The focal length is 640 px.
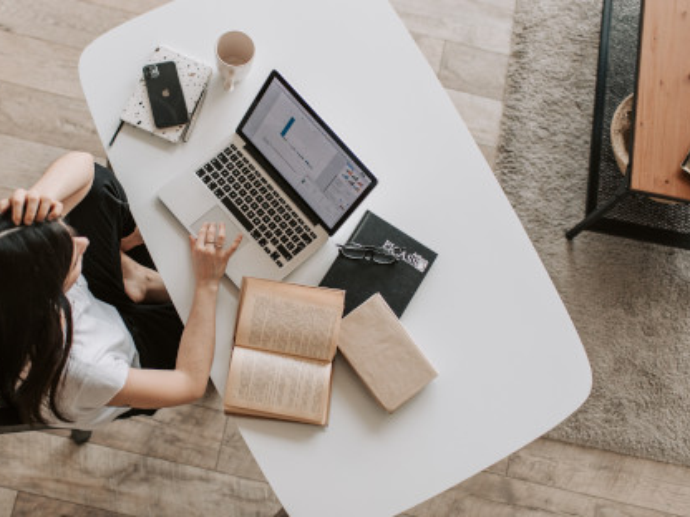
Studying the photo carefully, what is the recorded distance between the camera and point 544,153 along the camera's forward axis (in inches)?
84.6

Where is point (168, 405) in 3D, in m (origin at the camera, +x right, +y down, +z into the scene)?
(-0.33, 0.27, 1.17)

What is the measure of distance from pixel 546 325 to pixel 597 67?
4.32 feet

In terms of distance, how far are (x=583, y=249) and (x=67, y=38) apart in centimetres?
180

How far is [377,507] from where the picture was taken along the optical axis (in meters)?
1.16

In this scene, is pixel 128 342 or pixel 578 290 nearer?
pixel 128 342

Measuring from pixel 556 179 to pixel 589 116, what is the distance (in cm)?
26

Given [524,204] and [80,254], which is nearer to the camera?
[80,254]

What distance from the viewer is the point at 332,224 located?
3.99ft

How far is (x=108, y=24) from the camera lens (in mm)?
2056

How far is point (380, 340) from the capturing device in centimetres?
119

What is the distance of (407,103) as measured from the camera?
134 centimetres

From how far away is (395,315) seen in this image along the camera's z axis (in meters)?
1.23

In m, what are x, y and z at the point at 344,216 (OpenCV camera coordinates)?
(0.00, -0.08, 1.20)

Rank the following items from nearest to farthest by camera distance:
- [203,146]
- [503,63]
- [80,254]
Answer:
[80,254] < [203,146] < [503,63]

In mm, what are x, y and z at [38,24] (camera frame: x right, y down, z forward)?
(-1004, -772, 2024)

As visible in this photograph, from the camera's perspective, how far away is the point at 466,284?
4.20ft

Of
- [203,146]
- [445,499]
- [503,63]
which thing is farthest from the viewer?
[503,63]

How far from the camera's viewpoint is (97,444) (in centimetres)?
176

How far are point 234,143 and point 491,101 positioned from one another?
117 centimetres

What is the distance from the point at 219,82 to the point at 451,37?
1145 mm

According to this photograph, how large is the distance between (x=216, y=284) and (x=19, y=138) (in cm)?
114

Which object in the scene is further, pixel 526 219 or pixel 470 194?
pixel 526 219
